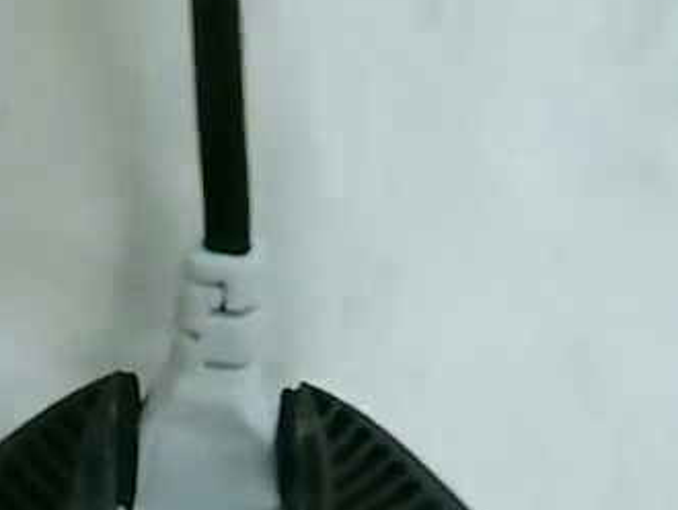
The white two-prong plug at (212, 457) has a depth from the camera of 4.9 inches.
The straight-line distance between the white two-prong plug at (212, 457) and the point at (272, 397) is 0.5 inches.
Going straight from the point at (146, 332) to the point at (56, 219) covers 0.8 inches.
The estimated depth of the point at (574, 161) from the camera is 4.7 inches.
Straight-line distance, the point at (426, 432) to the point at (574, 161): 1.7 inches.
